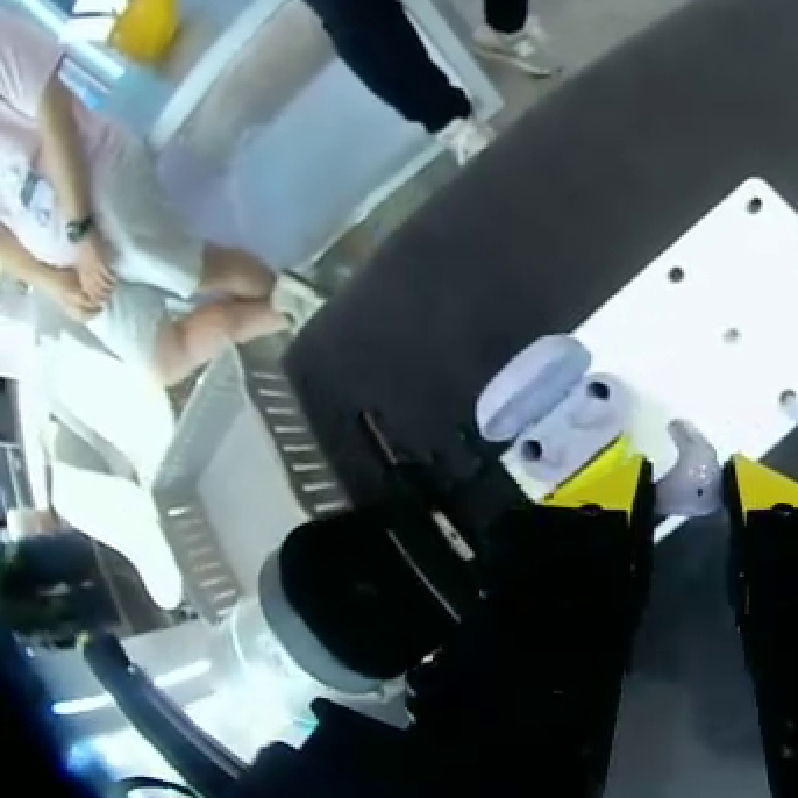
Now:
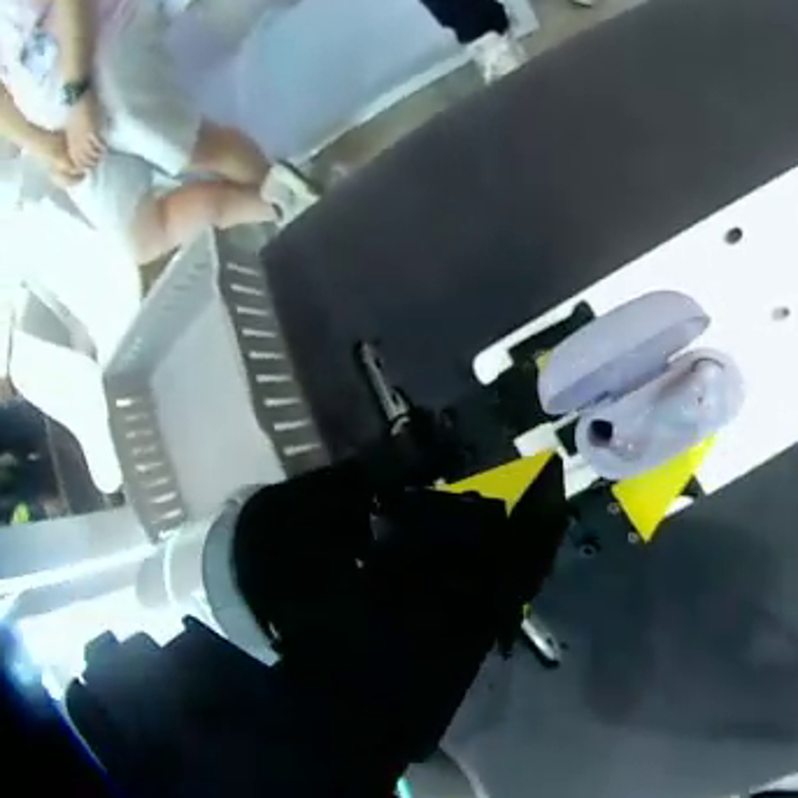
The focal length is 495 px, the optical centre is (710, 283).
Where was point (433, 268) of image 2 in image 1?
[429, 347]
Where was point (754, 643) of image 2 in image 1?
hidden
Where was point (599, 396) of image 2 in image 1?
[527, 422]
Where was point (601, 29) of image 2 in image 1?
[536, 110]
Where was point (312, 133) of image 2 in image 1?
[313, 239]
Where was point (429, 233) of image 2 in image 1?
[420, 318]
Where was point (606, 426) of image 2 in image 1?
[536, 444]
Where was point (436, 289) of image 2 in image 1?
[434, 365]
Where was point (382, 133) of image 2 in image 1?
[375, 230]
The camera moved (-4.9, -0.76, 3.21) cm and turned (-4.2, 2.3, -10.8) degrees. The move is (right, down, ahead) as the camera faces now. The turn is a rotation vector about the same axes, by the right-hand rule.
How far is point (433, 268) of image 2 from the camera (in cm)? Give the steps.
In image 1: (429, 347)
Lens distortion: too large to triangulate
Estimated depth ≈ 31.7 cm
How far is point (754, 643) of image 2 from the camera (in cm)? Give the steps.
In image 1: hidden, so can't triangulate
Estimated depth ≈ 29.0 cm
